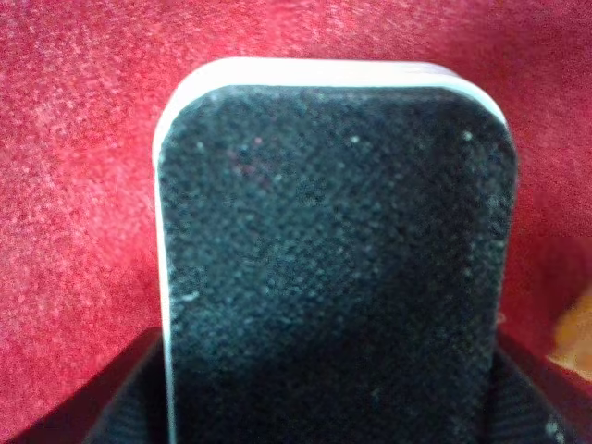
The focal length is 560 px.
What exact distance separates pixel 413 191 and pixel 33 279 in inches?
5.08

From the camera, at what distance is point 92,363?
17.7 centimetres

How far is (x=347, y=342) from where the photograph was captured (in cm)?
8.8

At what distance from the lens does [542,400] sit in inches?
3.22

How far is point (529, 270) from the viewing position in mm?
184

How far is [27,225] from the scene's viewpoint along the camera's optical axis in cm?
16.2

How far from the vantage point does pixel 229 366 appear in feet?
0.289

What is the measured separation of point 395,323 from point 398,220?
17 millimetres

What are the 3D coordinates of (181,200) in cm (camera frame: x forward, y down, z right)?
(8.0, -0.4, -1.7)

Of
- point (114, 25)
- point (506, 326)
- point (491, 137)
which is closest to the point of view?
point (491, 137)

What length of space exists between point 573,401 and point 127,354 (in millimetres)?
73

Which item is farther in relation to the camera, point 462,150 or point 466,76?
point 466,76

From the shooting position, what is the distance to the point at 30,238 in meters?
0.163

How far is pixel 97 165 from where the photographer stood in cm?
15.9

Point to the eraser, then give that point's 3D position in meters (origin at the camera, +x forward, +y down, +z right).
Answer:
(332,249), at (0.084, 0.004, 0.005)

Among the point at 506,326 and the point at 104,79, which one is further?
the point at 506,326

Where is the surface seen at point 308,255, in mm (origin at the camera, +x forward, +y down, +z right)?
(84, 5, 1)

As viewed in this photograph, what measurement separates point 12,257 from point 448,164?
0.441 feet
